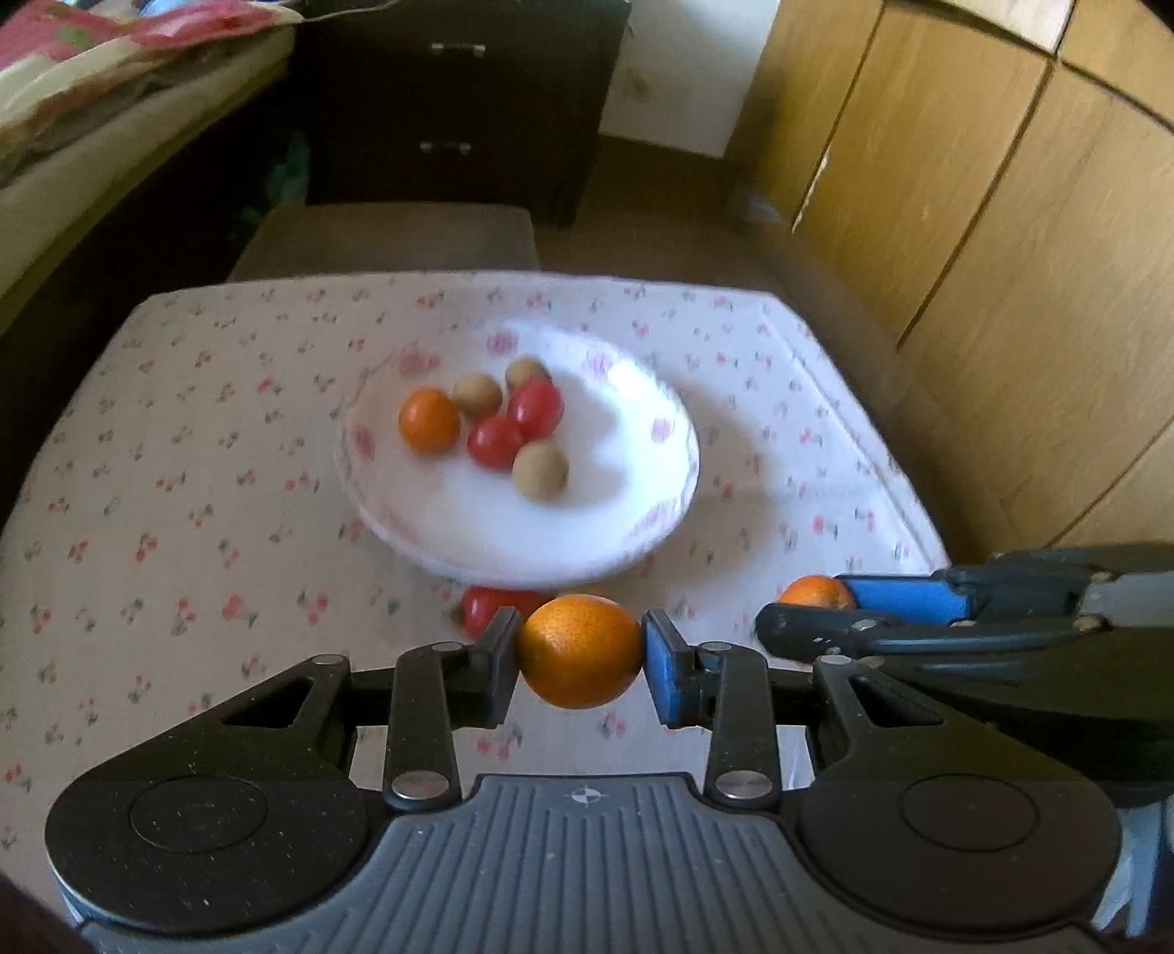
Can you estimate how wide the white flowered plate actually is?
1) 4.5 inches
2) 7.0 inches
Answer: 2) 7.0 inches
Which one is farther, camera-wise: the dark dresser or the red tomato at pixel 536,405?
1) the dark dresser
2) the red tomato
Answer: 1) the dark dresser
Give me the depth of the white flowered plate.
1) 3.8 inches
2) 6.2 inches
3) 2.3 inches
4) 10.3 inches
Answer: 4) 10.3 inches
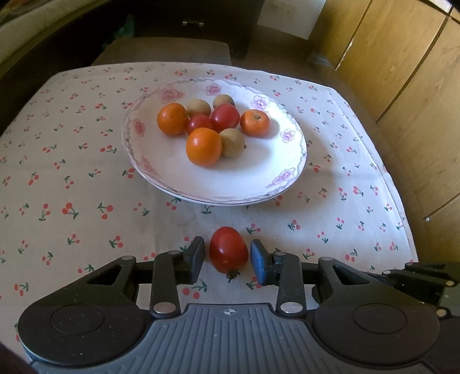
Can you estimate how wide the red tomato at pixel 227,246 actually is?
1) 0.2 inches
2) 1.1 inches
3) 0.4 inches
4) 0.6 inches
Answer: 2) 1.1 inches
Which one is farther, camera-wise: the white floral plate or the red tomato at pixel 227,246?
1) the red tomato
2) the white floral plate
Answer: 2) the white floral plate
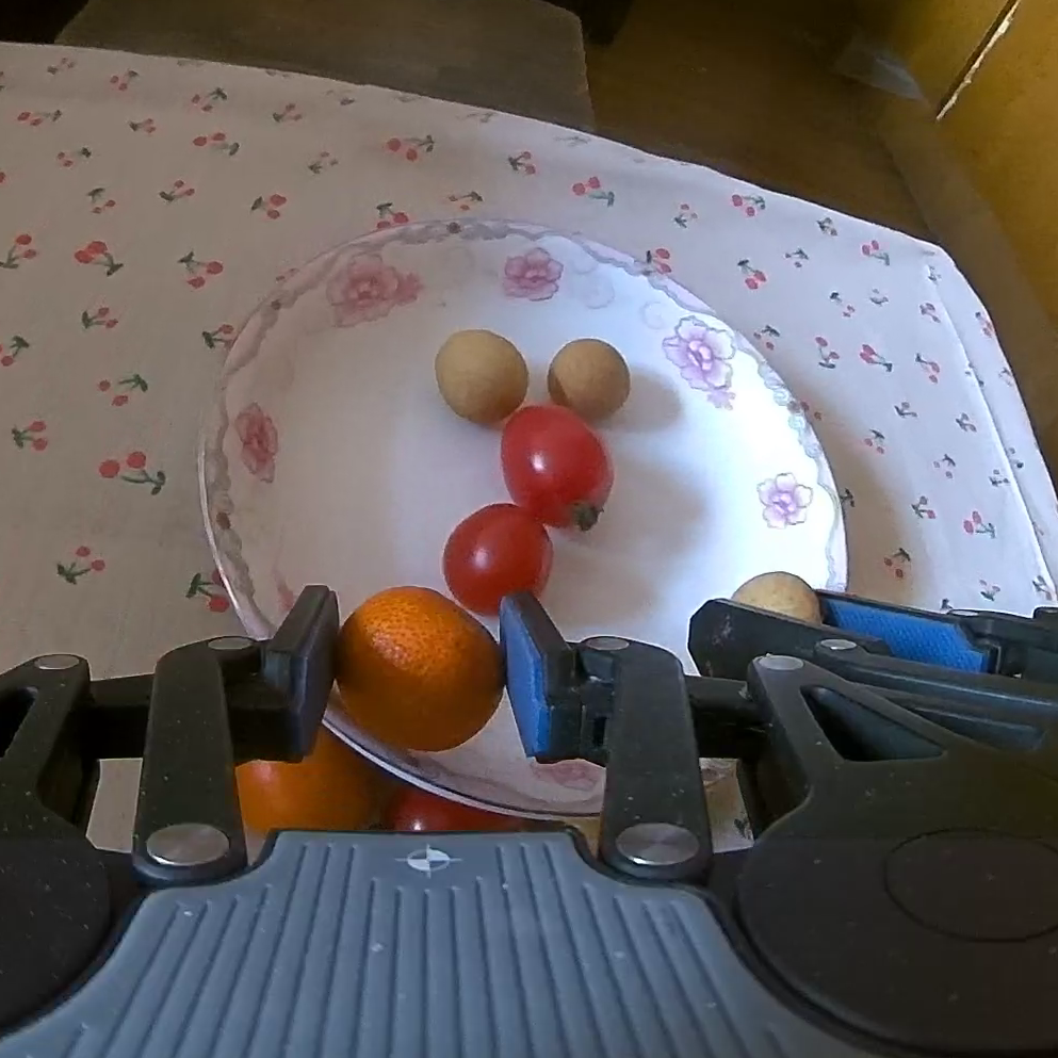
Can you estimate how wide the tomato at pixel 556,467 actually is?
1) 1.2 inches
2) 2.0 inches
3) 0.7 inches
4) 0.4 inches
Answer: 1) 1.2 inches
